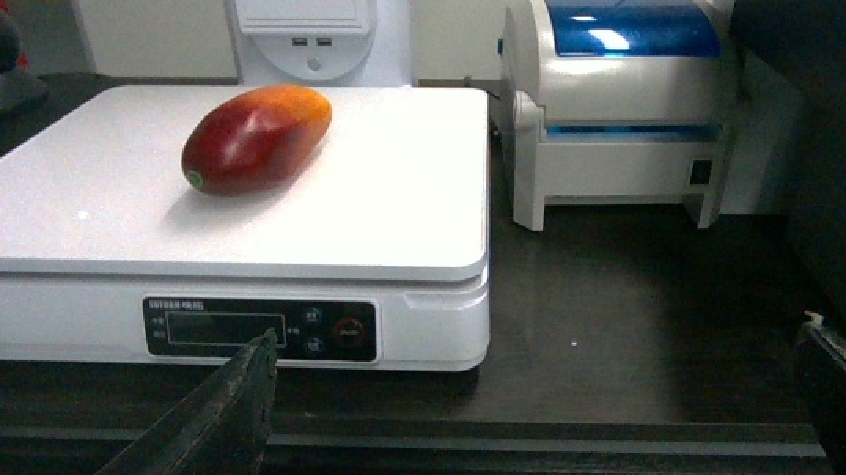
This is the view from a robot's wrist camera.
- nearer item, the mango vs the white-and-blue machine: The mango
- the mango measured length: 10 cm
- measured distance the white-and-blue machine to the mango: 26 cm
